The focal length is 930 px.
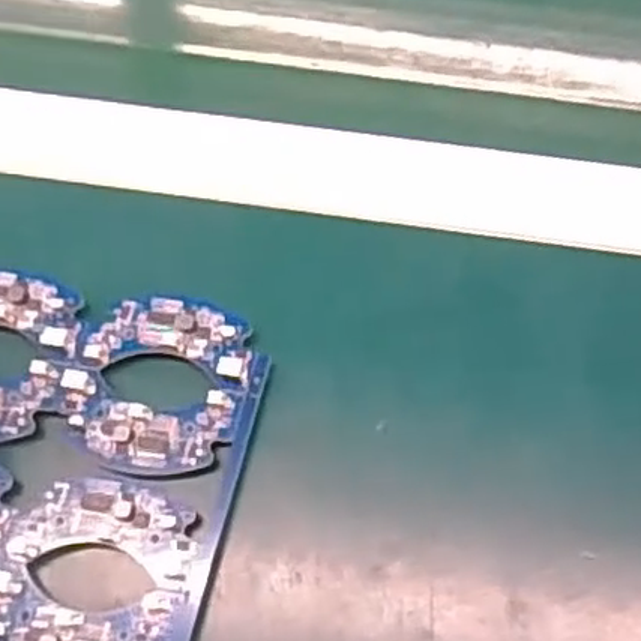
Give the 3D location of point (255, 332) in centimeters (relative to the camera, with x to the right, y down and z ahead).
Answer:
(-2.2, 0.4, 35.3)

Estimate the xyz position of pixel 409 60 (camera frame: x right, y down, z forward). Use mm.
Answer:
(41, -115, 410)

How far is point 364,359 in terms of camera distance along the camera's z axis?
0.341 m

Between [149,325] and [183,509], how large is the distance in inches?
2.79

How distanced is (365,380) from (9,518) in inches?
4.96

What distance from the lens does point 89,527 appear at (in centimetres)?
32.6

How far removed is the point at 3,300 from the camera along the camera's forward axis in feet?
1.203

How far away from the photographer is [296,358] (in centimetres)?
34.6

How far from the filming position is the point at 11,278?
374 millimetres

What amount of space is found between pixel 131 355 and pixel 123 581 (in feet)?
0.264

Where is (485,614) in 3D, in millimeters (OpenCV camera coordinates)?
(55, 96, 299)

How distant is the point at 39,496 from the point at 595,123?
0.900ft

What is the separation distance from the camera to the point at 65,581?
1.047 feet

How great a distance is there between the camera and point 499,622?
0.976 ft

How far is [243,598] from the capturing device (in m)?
0.313

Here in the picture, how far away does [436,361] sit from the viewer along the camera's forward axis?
0.336m
